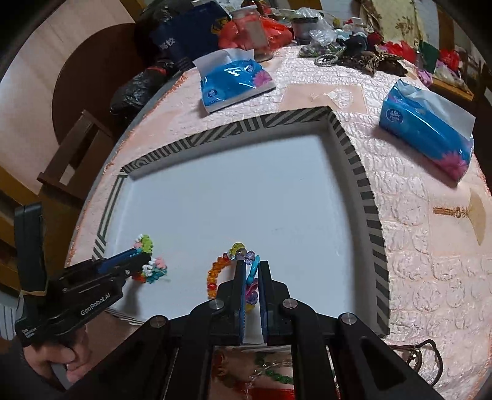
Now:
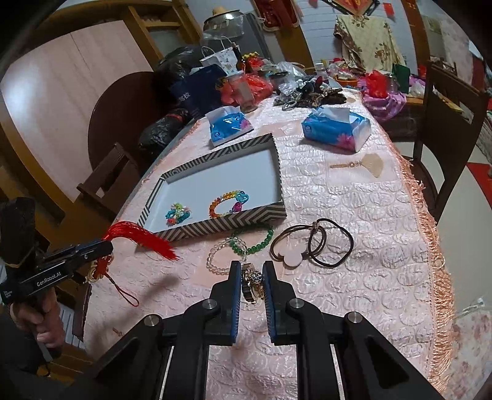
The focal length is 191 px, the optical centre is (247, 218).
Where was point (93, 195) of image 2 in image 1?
[56, 184]
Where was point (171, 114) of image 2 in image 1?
[153, 67]
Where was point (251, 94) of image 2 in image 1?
[265, 38]
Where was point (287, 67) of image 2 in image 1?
[313, 14]
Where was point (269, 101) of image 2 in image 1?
[290, 50]
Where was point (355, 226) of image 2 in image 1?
[447, 342]
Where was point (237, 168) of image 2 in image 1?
[256, 170]
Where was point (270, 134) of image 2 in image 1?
[325, 109]
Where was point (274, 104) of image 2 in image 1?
[300, 55]
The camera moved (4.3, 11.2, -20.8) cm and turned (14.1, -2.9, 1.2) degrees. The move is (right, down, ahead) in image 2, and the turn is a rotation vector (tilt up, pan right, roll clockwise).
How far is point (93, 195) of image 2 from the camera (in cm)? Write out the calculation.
Same point in image 1: (56, 184)
Lens distortion: too large to triangulate
Depth ≈ 69.7 cm
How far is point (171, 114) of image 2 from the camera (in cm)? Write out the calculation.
Same point in image 1: (153, 67)
Lens distortion: too large to triangulate
Depth ≈ 103.7 cm
